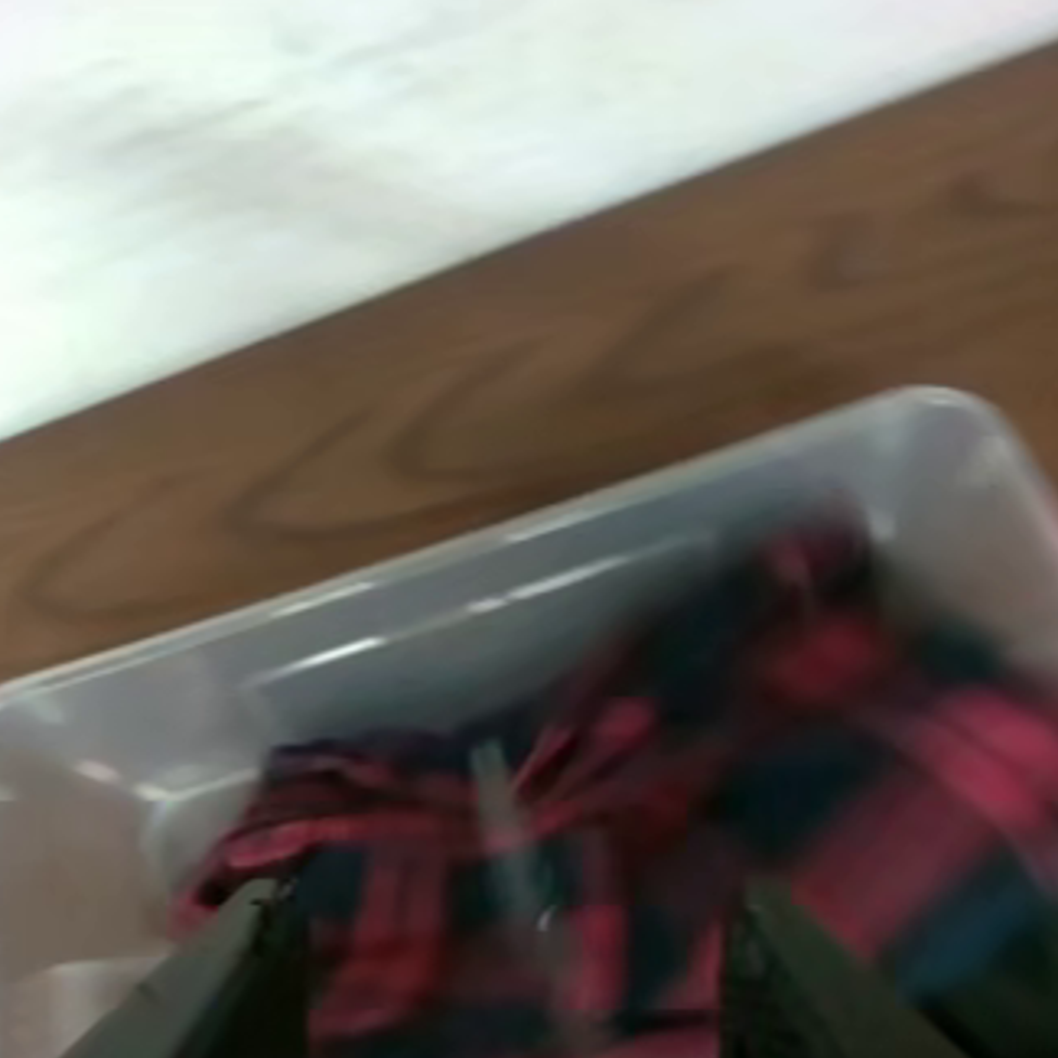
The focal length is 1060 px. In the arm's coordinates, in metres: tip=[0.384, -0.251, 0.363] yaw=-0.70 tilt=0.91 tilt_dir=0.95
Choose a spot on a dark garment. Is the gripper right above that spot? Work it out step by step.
Dark garment: at (792, 737)
Going straight down, the gripper lands at: (563, 1023)
Error right in the picture: about 0.078 m
Error up in the picture: about 0.086 m
Picture right, in the arm's axes = (cos(yaw), sin(yaw)) = (cos(-0.70), sin(-0.70)) = (0.765, -0.644)
Picture up, in the arm's axes = (-sin(yaw), cos(yaw)) = (0.644, 0.765)
Move = error right * picture right + error up * picture up = 0.078 * (0.765, -0.644) + 0.086 * (0.644, 0.765) = (0.115, 0.016) m
Target = tip + move = (0.384, -0.251) + (0.115, 0.016) = (0.499, -0.235) m
Distance to move = sqrt(0.115^2 + 0.016^2) = 0.116 m
Lined up (within 0.02 m)? 0.116 >= 0.02, so no
